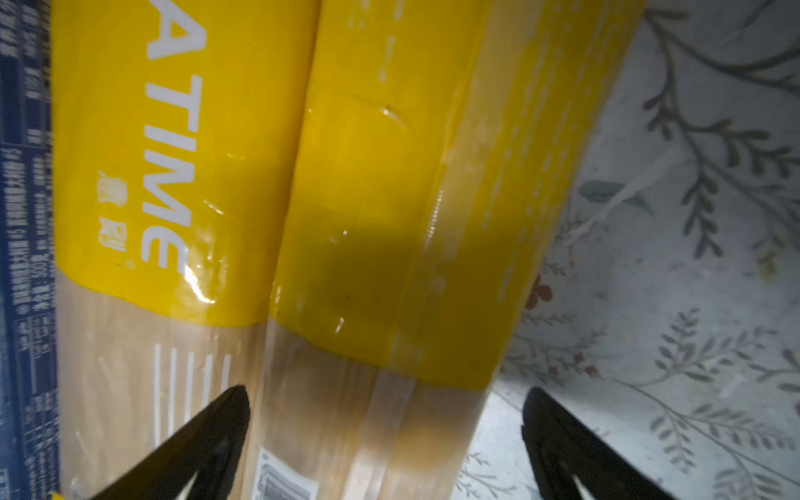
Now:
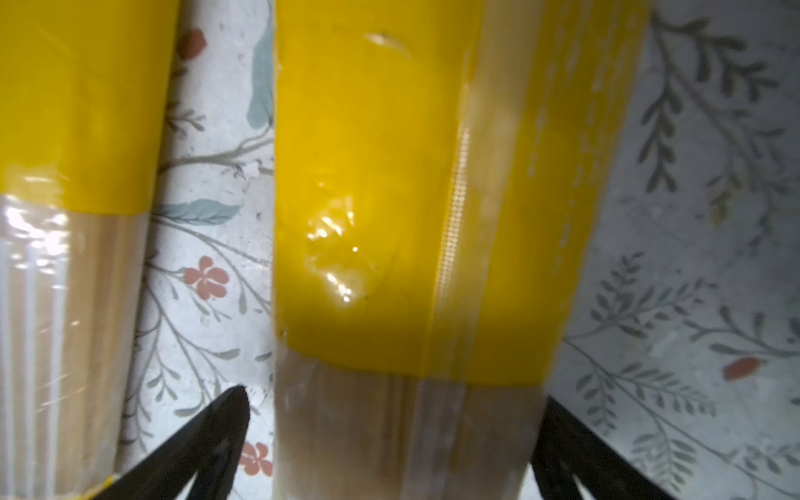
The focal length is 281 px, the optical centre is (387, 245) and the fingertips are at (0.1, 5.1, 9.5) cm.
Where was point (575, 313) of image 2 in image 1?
[639, 363]
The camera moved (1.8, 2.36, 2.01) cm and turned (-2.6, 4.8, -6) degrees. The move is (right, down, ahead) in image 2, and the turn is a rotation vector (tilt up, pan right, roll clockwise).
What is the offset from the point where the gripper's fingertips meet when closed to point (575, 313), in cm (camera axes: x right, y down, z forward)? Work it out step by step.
Match in image 1: (639, 363)
Lens distortion: small, but non-square pixels can throw off triangulation
Depth by eye ≈ 8.9 cm
Right of the camera ≈ 6.0 cm
Down from the camera ≈ 2.0 cm
From the fingertips = (right, down, depth) - fingertips = (6.0, 2.0, 8.9) - (0.1, 5.1, 9.5) = (5.9, -3.1, -0.6) cm
If I closed now, would that point be between the fingertips? no
